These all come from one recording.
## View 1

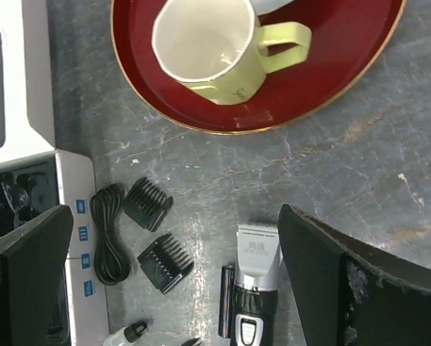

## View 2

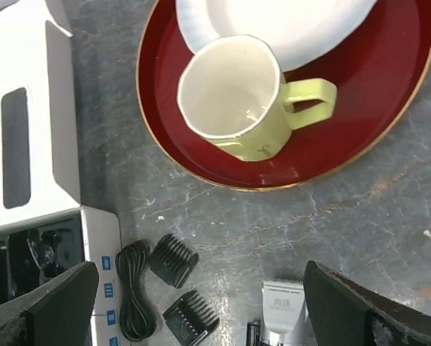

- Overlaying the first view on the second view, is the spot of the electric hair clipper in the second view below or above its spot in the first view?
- below
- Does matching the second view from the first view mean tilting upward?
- yes
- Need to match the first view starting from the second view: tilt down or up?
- down
